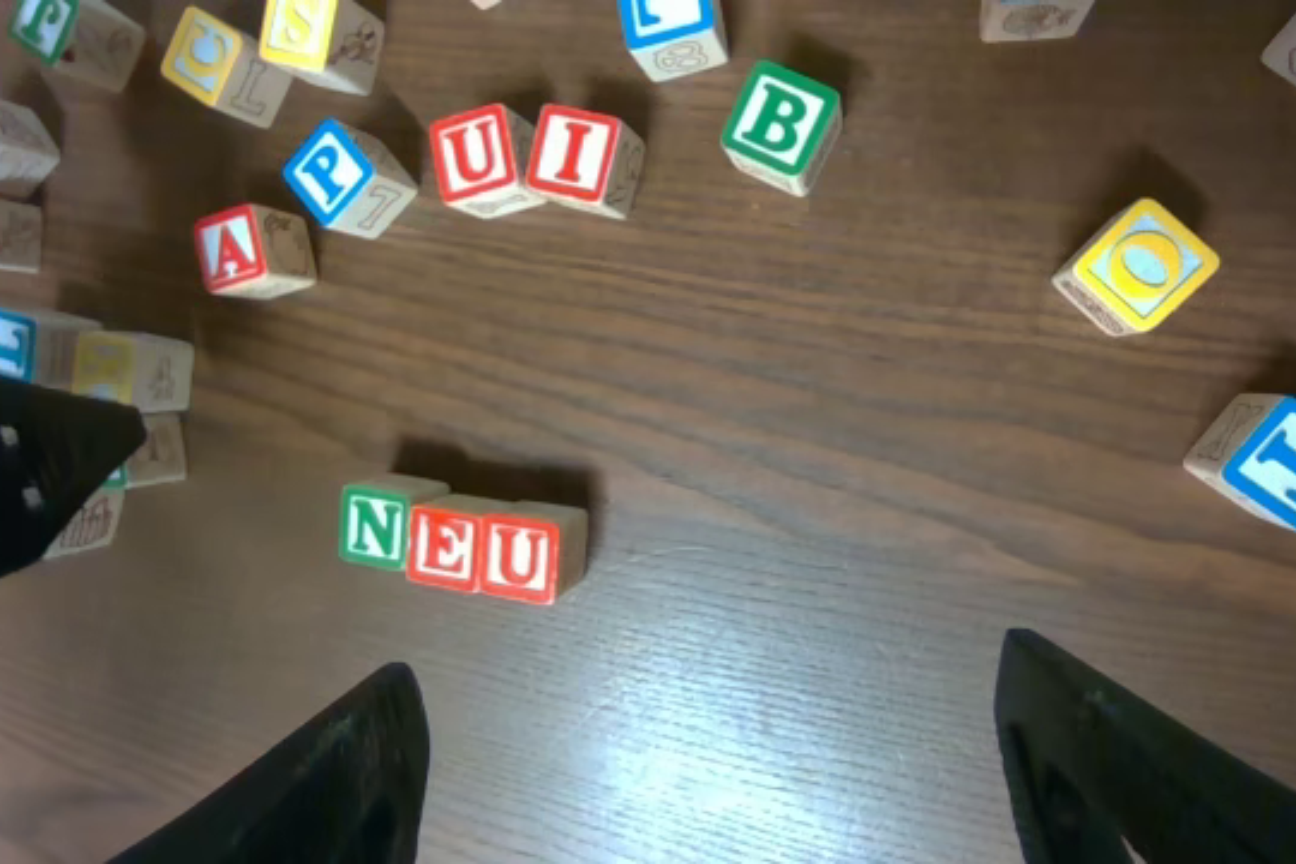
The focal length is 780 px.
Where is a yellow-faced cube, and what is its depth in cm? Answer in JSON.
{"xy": [1143, 265], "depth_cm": 22.8}
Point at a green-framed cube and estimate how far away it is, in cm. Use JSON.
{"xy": [382, 500], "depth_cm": 29.5}
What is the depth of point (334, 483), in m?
0.334
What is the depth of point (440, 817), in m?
0.334
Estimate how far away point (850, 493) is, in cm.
28.3
